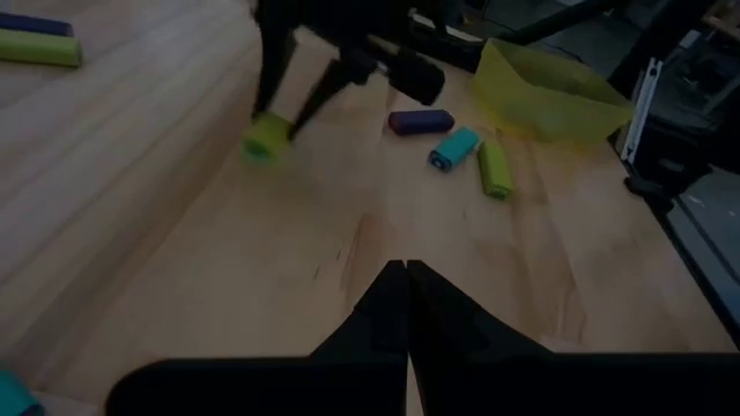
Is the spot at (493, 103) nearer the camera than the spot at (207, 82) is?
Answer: No
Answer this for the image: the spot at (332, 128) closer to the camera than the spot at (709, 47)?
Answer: Yes
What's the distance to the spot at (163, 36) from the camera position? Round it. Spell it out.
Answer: Thirty-eight centimetres
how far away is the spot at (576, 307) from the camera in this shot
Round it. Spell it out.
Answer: Twenty-nine centimetres
